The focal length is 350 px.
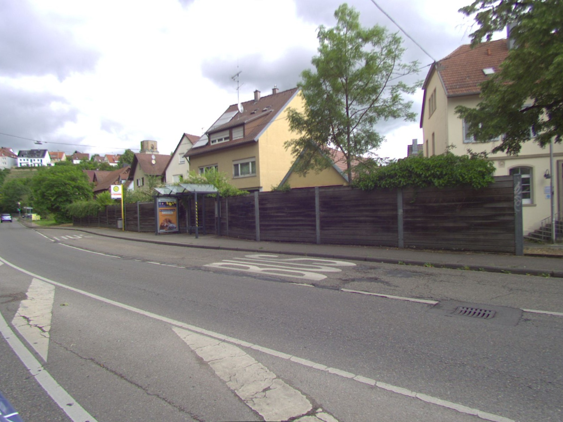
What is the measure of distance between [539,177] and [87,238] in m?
27.4

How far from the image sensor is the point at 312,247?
40.6 feet

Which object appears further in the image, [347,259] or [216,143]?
[216,143]

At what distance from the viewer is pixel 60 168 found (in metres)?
41.8

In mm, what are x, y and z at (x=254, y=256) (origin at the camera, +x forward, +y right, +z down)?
(11464, -911, 1459)

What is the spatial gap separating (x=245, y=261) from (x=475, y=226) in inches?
259

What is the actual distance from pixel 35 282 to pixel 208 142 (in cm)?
2577

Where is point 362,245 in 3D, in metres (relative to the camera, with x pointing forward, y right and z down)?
(12.11, 2.72, 1.13)

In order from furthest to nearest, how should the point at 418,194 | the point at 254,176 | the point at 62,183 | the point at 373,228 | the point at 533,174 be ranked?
the point at 62,183 → the point at 254,176 → the point at 533,174 → the point at 373,228 → the point at 418,194

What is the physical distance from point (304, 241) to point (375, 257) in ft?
13.5

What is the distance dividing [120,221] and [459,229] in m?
23.2

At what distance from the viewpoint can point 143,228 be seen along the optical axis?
23.4 metres

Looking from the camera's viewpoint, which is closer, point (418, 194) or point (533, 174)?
point (418, 194)

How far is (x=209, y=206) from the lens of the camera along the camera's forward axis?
19499 mm

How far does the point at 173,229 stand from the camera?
2099cm

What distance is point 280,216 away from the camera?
561 inches

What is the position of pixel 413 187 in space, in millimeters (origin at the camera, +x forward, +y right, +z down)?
(11072, 4035, -714)

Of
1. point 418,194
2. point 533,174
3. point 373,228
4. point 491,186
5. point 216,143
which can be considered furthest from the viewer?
point 216,143

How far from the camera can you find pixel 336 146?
13184mm

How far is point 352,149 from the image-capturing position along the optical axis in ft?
40.7

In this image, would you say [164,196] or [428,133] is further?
[428,133]

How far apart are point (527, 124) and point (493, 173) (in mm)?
2688

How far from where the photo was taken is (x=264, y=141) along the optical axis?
28.3m
